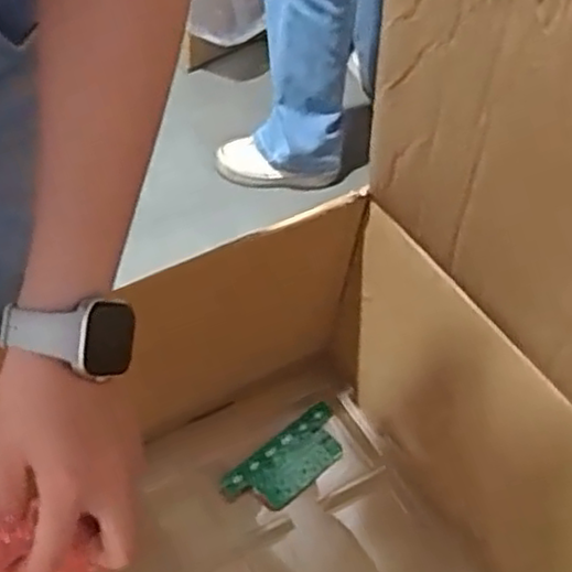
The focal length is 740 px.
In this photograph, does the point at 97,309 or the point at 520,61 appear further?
the point at 520,61

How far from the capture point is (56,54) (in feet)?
1.117

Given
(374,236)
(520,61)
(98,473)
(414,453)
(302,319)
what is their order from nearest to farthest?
(98,473) → (520,61) → (374,236) → (414,453) → (302,319)

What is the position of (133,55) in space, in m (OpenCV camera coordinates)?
(-0.071, -0.103, 0.346)

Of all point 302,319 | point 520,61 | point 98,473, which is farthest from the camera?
point 302,319

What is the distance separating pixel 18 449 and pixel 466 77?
0.309 m

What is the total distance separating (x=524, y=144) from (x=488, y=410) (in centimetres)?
23.5

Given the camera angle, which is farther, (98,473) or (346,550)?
(346,550)

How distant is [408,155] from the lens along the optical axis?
1.723 ft

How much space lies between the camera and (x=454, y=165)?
484 mm

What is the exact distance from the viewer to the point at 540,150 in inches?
16.28

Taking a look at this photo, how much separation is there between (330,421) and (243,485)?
11.7 cm

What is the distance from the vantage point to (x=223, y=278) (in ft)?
2.542

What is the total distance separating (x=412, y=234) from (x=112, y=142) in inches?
11.11

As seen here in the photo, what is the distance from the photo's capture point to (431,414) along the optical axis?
65.4 cm

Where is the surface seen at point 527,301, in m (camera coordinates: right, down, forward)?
(0.138, 0.012, 0.467)

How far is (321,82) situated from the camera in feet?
4.658

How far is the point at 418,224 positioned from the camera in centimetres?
55.3

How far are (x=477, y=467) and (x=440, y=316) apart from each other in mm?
132

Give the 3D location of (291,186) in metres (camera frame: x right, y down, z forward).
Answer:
(0.002, -0.195, 1.568)

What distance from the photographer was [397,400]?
2.252 feet

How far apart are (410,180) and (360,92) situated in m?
1.211
